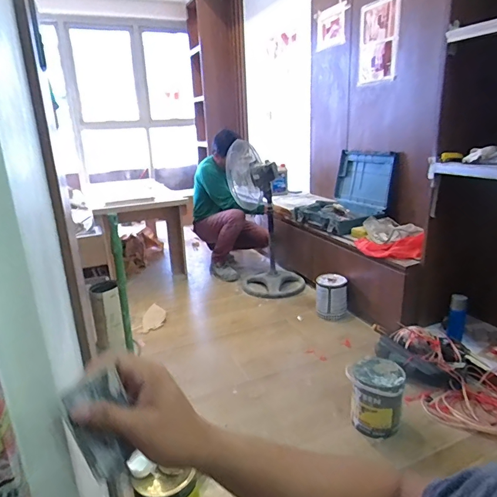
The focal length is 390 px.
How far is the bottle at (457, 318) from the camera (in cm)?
171.1
